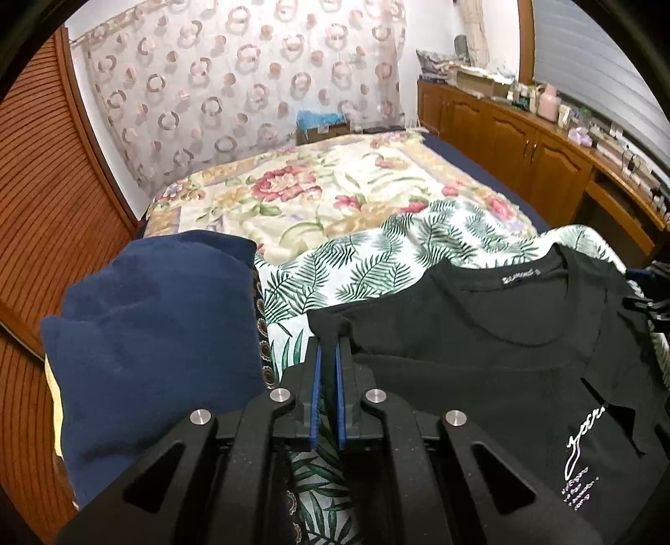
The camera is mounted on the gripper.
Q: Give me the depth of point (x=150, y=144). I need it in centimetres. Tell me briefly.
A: In this image, the depth of point (x=150, y=144) is roughly 128.9 centimetres.
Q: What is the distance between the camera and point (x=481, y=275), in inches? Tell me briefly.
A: From the lens, point (x=481, y=275) is about 8.7 inches away.
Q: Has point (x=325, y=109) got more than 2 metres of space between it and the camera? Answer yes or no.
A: no
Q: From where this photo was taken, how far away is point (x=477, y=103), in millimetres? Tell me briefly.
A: Point (x=477, y=103) sits 1127 millimetres from the camera.
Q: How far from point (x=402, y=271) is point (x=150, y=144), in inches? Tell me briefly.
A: As the crow flies, point (x=150, y=144) to point (x=402, y=271) is 72.8 inches.
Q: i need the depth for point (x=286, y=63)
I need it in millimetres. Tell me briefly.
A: The camera is separated from point (x=286, y=63) by 1224 millimetres.
